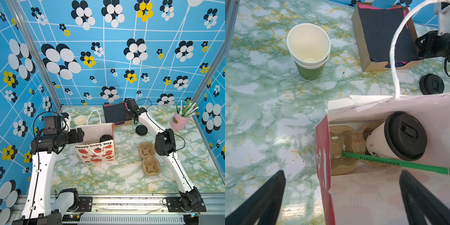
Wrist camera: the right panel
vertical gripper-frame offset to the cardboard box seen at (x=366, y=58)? It's 3.3 centimeters up.
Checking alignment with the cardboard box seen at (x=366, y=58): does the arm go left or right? Right.
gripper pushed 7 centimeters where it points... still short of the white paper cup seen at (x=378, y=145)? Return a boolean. true
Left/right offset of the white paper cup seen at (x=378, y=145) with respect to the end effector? 8.2 centimeters to the right or so.
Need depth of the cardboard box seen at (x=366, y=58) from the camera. The depth is 39.9 centimeters.
